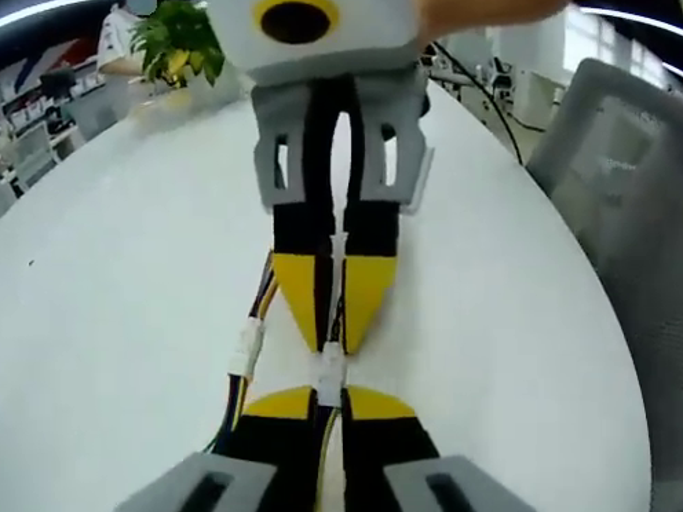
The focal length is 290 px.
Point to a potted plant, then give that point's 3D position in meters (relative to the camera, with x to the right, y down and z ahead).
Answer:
(179, 40), at (-0.352, -0.472, 0.425)

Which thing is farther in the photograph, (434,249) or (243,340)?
(434,249)

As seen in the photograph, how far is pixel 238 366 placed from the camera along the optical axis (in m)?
0.130

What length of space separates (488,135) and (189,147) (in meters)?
0.456

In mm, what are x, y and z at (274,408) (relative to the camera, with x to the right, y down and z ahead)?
(-21, 49, 81)

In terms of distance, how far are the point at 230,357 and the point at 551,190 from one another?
34.2 centimetres

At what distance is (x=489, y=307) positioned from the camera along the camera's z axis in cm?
15.5

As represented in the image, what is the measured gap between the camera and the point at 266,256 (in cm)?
19.6

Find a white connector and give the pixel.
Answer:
(247, 350)

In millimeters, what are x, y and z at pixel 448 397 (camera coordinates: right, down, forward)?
(51, 68, 120)

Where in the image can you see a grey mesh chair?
[669, 226]

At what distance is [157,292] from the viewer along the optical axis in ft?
0.571

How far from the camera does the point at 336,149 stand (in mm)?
323

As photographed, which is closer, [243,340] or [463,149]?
[243,340]

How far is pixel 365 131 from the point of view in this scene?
0.117 m

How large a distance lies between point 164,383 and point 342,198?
0.195 meters

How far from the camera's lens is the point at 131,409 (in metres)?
0.111

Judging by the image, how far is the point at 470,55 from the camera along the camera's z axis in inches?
103.52

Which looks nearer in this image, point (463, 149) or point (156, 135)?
point (463, 149)

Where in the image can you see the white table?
[75,325]

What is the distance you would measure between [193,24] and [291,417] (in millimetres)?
720
